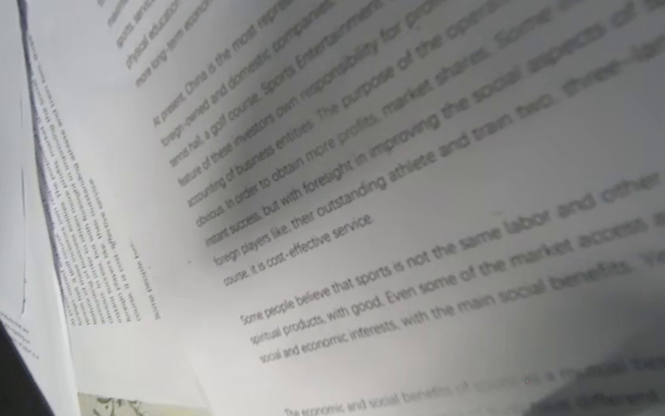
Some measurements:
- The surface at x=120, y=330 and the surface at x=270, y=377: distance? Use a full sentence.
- The 3D distance between the surface at x=120, y=330 and the surface at x=270, y=377 comes to 0.076 meters.
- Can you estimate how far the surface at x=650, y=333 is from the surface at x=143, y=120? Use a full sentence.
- Between the surface at x=143, y=120 and the surface at x=650, y=333, the distance is 0.136 meters.
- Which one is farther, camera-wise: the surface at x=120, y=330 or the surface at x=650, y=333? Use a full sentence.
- Of the surface at x=120, y=330 and the surface at x=650, y=333, the one farther from the camera is the surface at x=120, y=330.
